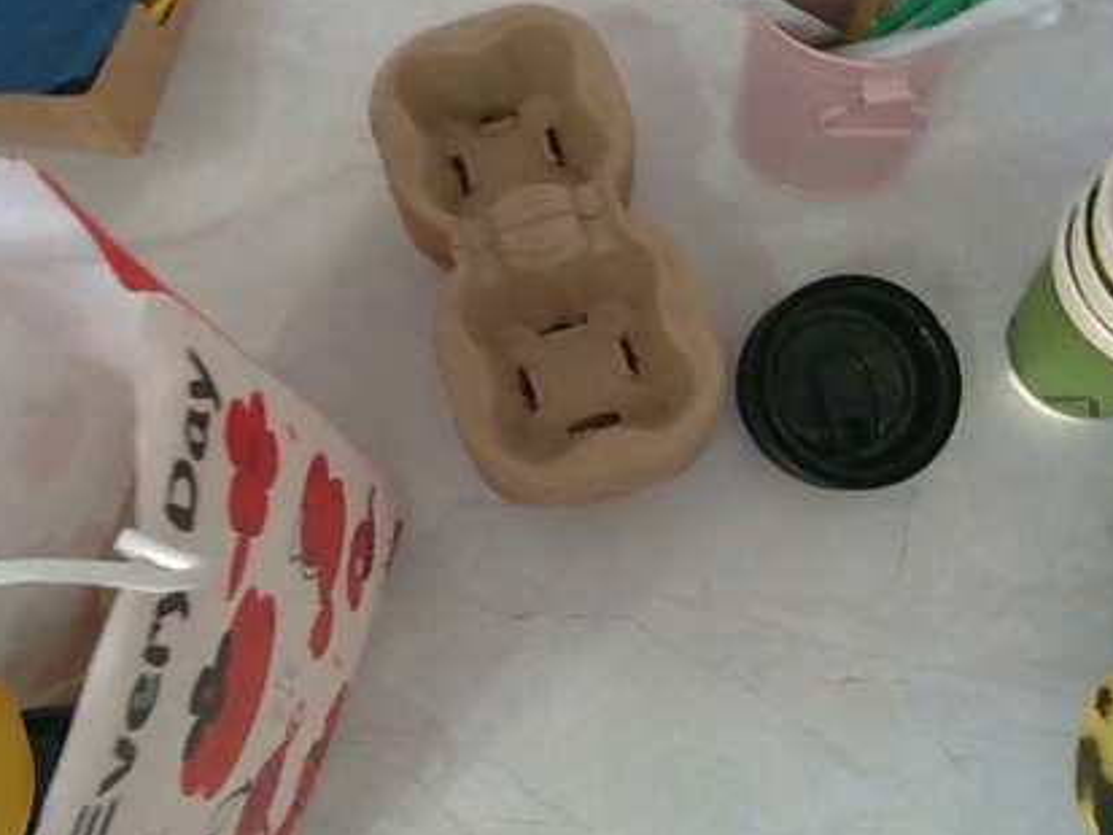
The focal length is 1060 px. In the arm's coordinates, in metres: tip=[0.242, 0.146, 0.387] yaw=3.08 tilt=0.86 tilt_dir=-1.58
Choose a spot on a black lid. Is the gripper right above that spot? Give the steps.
Black lid: pixel (847, 373)
Going straight down, the gripper lands at: (602, 775)
Error right in the image ≈ 0.112 m
Error up in the image ≈ 0.160 m
Image right, in the arm's axes = (cos(yaw), sin(yaw)) = (cos(3.08), sin(3.08)) = (-0.998, 0.062)
Image up, in the arm's axes = (-sin(yaw), cos(yaw)) = (-0.062, -0.998)
Move = error right × image right + error up × image up = 0.112 × (-0.998, 0.062) + 0.160 × (-0.062, -0.998) = (-0.122, -0.153) m
New position = tip + move = (0.242, 0.146) + (-0.122, -0.153) = (0.120, -0.007) m
Distance to move = √((-0.122)² + (-0.153)²) = 0.196 m
Lined up (within 0.02 m)? 0.196 ≥ 0.02, so no
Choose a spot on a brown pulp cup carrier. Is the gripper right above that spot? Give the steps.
Brown pulp cup carrier: pixel (578, 343)
Going straight down, the gripper lands at: (602, 775)
Error right in the image ≈ -0.004 m
Error up in the image ≈ 0.173 m
Image right, in the arm's axes = (cos(yaw), sin(yaw)) = (cos(3.08), sin(3.08)) = (-0.998, 0.062)
Image up, in the arm's axes = (-sin(yaw), cos(yaw)) = (-0.062, -0.998)
Move = error right × image right + error up × image up = -0.004 × (-0.998, 0.062) + 0.173 × (-0.062, -0.998) = (-0.007, -0.173) m
New position = tip + move = (0.242, 0.146) + (-0.007, -0.173) = (0.235, -0.027) m
Distance to move = √((-0.007)² + (-0.173)²) = 0.173 m
Lined up (within 0.02 m)? 0.173 ≥ 0.02, so no
